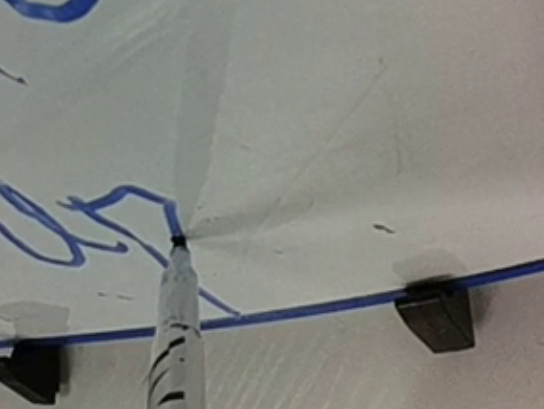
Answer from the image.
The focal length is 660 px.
1. what depth is point <537, 138> at
I need it in centimetres.
11.4 cm.
2. Compare point <144, 258> with point <413, 48>: which one is closer to the camera?
Point <413, 48>.
3. Is point <247, 310> nearer to the camera than point <178, 184>, or the other way round?
Point <178, 184>.
4. Judging by depth only, is point <216, 155> nearer to the viewer than point <413, 226>? True or false?
True.
